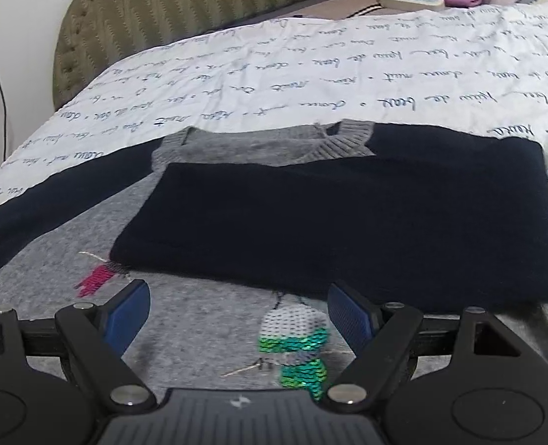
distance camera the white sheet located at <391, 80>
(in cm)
37.5
